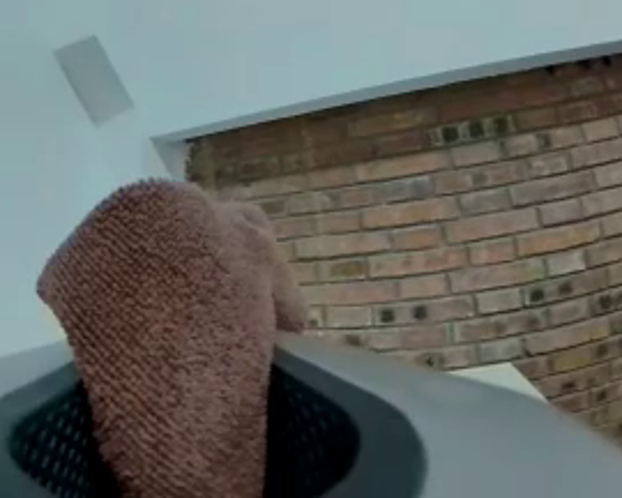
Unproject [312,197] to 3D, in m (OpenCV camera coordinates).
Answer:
(0.006, -0.138, 0.968)

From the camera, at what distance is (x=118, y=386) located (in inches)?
2.70

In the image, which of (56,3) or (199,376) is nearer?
(199,376)

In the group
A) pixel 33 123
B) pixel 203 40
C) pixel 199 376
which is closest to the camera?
pixel 199 376

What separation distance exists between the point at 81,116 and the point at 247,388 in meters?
1.03

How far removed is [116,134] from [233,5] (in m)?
0.51

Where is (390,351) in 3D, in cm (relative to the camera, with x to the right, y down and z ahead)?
(20.5, 25.8, 94.3)

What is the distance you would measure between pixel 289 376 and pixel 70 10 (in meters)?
1.11

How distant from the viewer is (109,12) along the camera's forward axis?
2.355ft

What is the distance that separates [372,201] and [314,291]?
276 mm

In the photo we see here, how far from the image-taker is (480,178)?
913 mm

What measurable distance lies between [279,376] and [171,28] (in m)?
1.09

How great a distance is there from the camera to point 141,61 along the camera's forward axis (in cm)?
86.1

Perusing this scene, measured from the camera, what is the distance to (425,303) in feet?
3.06

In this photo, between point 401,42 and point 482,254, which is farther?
point 482,254

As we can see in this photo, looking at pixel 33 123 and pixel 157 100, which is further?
pixel 157 100

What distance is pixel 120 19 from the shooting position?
76.8 centimetres

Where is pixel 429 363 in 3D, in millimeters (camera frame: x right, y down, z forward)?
(302, 286, 931)

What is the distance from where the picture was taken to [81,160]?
31.53 inches

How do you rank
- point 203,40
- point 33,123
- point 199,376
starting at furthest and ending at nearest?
1. point 203,40
2. point 33,123
3. point 199,376

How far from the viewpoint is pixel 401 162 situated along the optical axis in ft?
3.07

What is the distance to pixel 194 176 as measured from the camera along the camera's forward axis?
3.328ft

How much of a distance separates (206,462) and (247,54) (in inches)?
37.04
